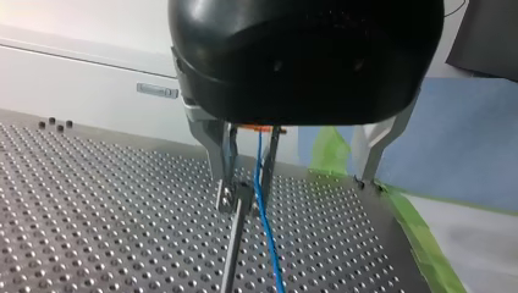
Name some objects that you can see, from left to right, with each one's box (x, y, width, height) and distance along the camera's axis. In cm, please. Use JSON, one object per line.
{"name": "green tape", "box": [309, 127, 42, 50], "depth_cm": 66.5}
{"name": "green tape", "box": [384, 186, 81, 107], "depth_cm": 41.2}

